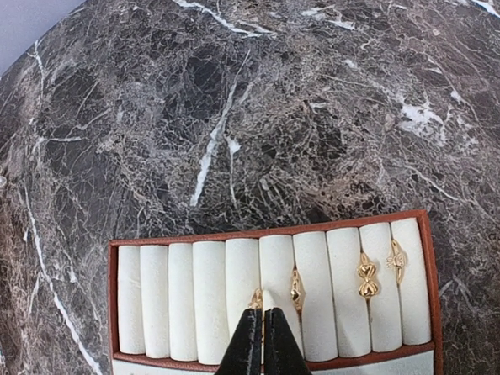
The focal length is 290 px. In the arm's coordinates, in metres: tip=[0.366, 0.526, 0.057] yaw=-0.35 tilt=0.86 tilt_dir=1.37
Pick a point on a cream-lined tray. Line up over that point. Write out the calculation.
Cream-lined tray: pixel (180, 291)
Spot straight below the gripper: (276, 311)
Offset right in the image ≈ -0.041 m
Offset up in the image ≈ 0.010 m
Image right, in the arm's axes = (cos(yaw), sin(yaw)) = (cos(-0.35), sin(-0.35)) = (0.939, -0.343)
Image up, in the arm's axes = (-sin(yaw), cos(yaw)) = (0.343, 0.939)
Move = offset right × image right + offset up × image up = -0.041 × (0.939, -0.343) + 0.010 × (0.343, 0.939) = (-0.035, 0.023) m
Target = tip + move = (0.366, 0.526) + (-0.035, 0.023) = (0.331, 0.549) m
Distance to move = √((-0.035)² + 0.023²) = 0.042 m
Lined up before moving (within 0.02 m)? 0.042 ≥ 0.02, so no
